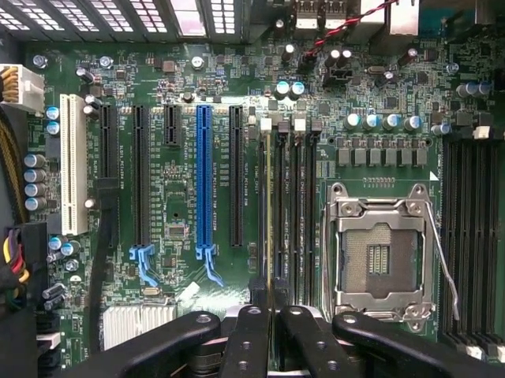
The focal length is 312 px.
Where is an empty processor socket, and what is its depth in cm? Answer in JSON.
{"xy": [379, 248], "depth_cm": 20.9}
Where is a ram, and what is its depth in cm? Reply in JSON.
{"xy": [268, 204], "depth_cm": 20.2}
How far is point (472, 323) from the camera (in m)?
0.21
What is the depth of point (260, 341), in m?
0.09
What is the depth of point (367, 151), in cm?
20.6
